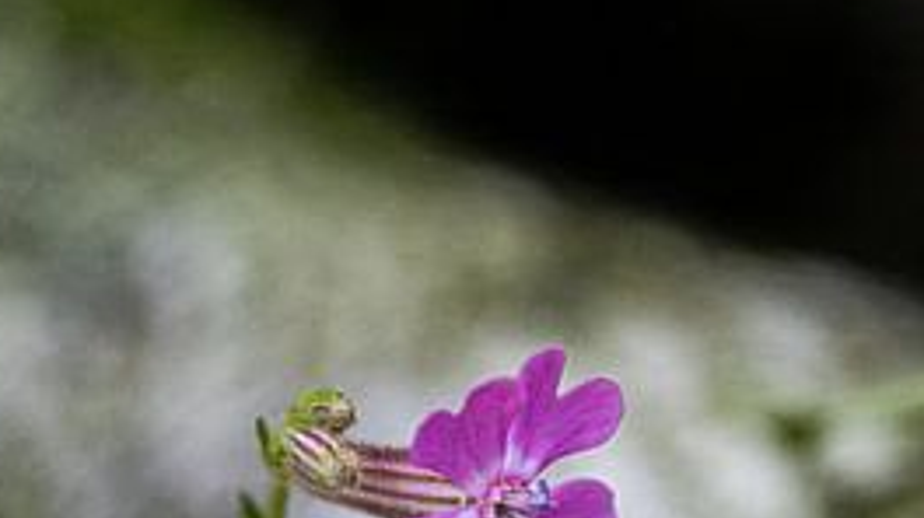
Prompt: Guess how far the striped calyx located at (365, 477) is from the lens. No need to be exact. Write numbers in words.
Response: nine inches

